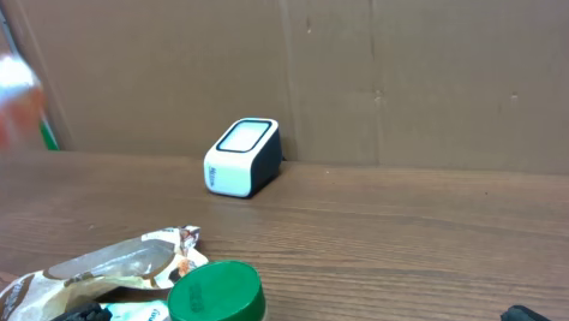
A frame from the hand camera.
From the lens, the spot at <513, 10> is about 48.1 cm away.
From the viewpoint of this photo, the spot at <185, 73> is 76.0 cm away.
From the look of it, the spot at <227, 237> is 49.8 cm from the camera.
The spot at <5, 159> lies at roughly 98.1 cm from the camera.
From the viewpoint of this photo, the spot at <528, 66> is 49.7 cm away.
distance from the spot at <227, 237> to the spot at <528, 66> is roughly 45.4 cm
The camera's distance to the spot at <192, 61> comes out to 73.9 cm.
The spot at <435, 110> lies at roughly 57.1 cm from the camera.
